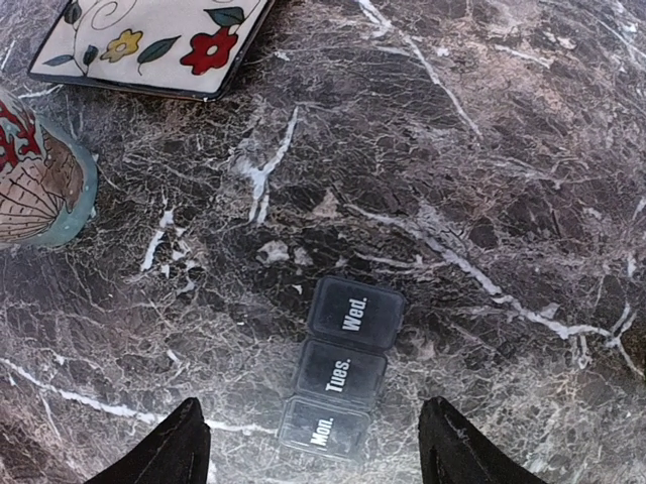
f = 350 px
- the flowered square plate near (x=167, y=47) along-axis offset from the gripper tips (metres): 0.17
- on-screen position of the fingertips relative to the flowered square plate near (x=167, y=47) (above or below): below
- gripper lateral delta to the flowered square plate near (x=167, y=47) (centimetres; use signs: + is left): 10
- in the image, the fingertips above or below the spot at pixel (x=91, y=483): above
